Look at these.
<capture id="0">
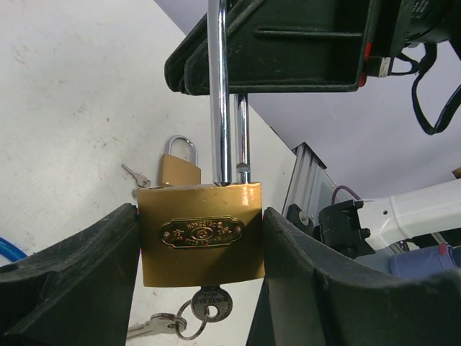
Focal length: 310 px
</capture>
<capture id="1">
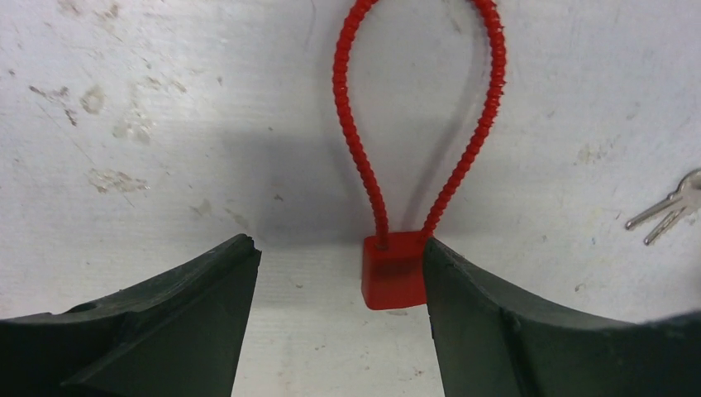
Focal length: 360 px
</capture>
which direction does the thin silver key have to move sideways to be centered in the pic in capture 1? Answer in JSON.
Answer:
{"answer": "left"}
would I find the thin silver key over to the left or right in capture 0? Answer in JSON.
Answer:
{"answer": "left"}
